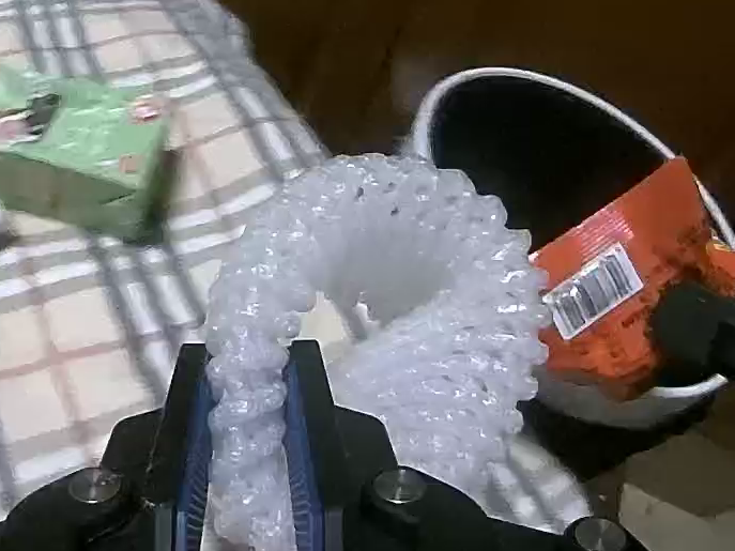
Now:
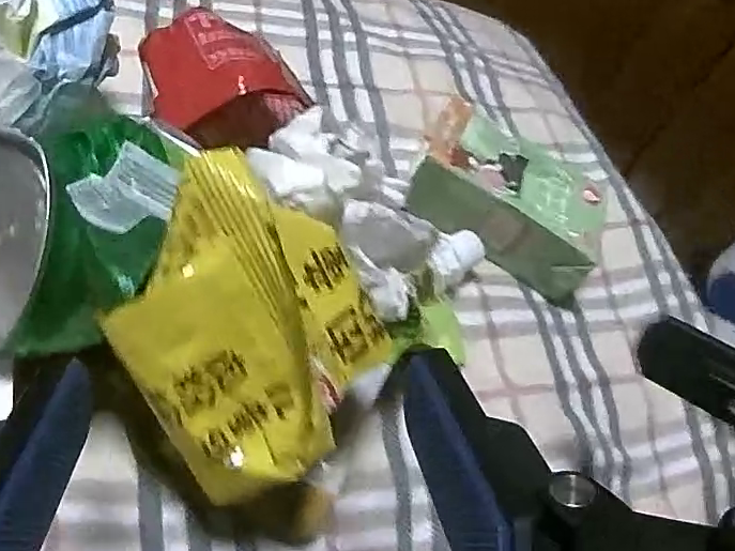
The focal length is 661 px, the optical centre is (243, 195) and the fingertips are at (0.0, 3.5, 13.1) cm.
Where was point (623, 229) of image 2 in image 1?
[235, 135]
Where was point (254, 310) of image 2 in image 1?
out of view
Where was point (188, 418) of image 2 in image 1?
out of view
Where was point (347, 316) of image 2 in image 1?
out of view
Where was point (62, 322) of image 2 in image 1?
out of view
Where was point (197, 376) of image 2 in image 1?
out of view
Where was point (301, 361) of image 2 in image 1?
out of view
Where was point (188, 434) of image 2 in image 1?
out of view
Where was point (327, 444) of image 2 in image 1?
out of view
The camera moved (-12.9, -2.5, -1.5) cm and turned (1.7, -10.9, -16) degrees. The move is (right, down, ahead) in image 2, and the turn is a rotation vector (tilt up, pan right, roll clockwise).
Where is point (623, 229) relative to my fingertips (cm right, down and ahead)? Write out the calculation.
In image 1: (235, 135)
Lens distortion: too large to triangulate
Estimated depth ≈ 27.8 cm
Right of the camera ≈ 18.2 cm
Down from the camera ≈ 1.6 cm
Offset = (right, down, depth) - fingertips = (18.2, 1.6, 27.8) - (0.0, 3.5, 13.1) = (18.2, -1.9, 14.7) cm
Between the fingers? no
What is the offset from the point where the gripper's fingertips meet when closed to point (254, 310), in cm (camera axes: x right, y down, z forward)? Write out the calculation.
In image 1: out of view, so can't triangulate
Estimated depth ≈ 12.6 cm
Right of the camera = (x - centre x) · depth / focal length = (254 - 243) · 12.6 / 661 = 0.2 cm
Down from the camera = (y - centre y) · depth / focal length = (310 - 195) · 12.6 / 661 = 2.2 cm
Offset = (right, down, depth) - fingertips = (0.2, 2.2, 12.6) - (0.0, 3.5, 13.1) = (0.2, -1.3, -0.5) cm
Between the fingers? maybe
